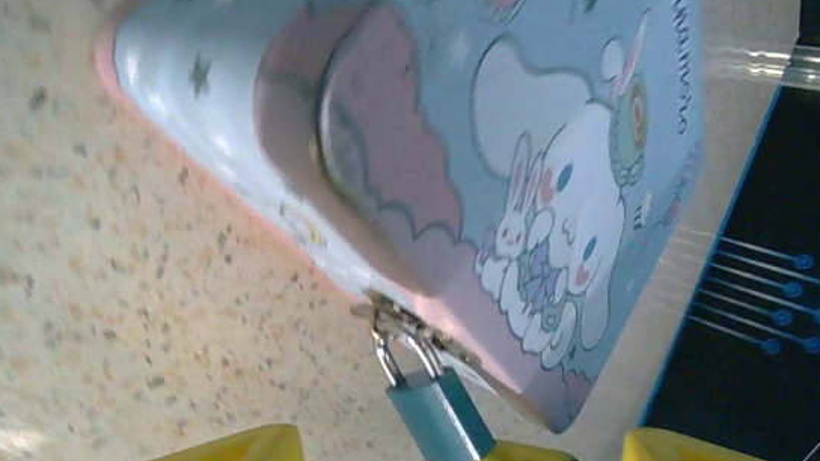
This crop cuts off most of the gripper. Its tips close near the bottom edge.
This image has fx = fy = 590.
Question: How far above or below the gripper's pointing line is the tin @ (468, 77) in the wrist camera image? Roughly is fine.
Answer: 0.05 meters up

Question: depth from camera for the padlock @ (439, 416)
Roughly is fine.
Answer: 0.15 meters

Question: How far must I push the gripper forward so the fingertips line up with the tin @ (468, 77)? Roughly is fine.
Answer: 0.04 meters

